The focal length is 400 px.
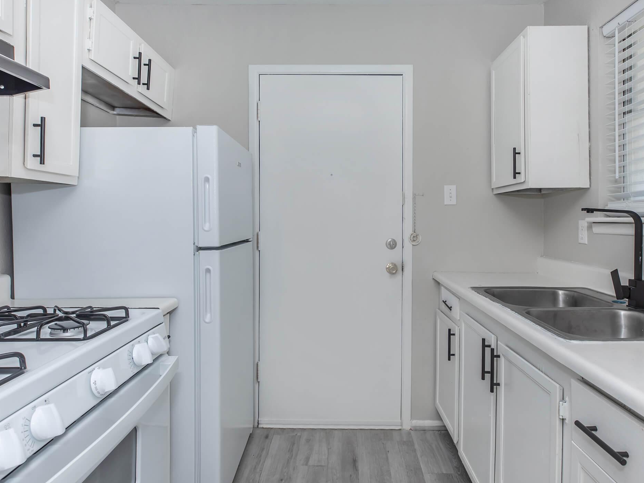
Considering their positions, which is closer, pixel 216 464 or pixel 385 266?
pixel 216 464

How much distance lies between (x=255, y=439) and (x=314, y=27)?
2386 mm

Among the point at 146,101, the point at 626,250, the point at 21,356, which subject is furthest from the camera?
the point at 146,101

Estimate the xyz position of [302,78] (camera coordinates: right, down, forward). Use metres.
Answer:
(-0.11, -0.96, 2.31)

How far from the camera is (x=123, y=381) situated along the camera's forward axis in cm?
106

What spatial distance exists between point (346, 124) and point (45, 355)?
1842mm

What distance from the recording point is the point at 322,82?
2302 mm

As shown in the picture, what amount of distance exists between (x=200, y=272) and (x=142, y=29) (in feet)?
5.46

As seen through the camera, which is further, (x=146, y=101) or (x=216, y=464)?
(x=146, y=101)

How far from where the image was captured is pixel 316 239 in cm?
234

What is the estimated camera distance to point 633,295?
131 centimetres

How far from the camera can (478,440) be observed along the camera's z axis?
158 centimetres

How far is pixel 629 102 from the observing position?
61.8 inches

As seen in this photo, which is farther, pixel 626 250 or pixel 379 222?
pixel 379 222

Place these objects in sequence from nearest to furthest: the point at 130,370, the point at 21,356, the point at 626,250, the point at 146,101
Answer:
the point at 21,356, the point at 130,370, the point at 626,250, the point at 146,101

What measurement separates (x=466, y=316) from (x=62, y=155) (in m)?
1.72

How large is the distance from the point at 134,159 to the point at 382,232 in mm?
1343

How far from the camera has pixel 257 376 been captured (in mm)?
2371

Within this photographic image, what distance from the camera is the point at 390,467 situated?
1.98 meters

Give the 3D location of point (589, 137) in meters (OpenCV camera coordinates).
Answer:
(1.26, -0.49, 1.78)

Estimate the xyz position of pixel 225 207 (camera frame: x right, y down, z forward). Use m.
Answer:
(-0.40, -0.15, 1.69)

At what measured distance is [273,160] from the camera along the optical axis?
7.65 feet

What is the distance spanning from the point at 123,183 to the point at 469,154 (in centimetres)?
181
